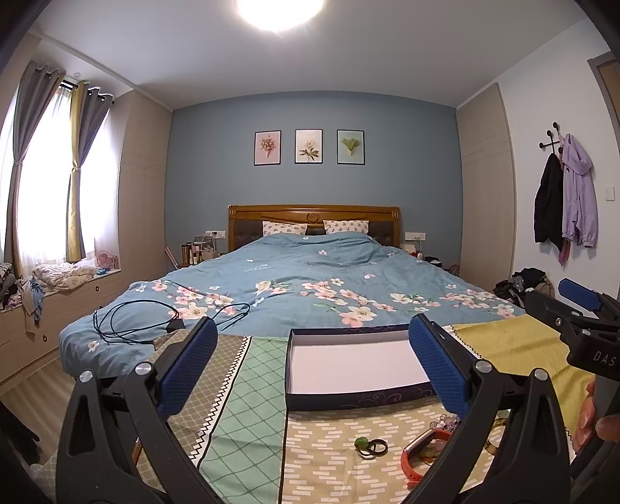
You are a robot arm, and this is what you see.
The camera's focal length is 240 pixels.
Less than 3.3 m from the camera: is that where the spot at pixel (483, 155) is?

yes

Less than 3.4 m from the camera: is that where the spot at pixel (211, 121) is?

yes

Less than 0.028 m from the camera: is that where the spot at pixel (172, 380) is?

no

Less than 1.3 m from the camera: is that where the spot at pixel (313, 152) is?

no

Less than 1 m from the camera: is that where the spot at pixel (119, 180) is?

no

Less than 0.032 m from the camera: is that where the spot at pixel (460, 366) is?

no

The spot at pixel (483, 155) from the spot at pixel (313, 152), distance, in meters?

1.87 m

the spot at pixel (257, 60) further than 3 m from cam

no

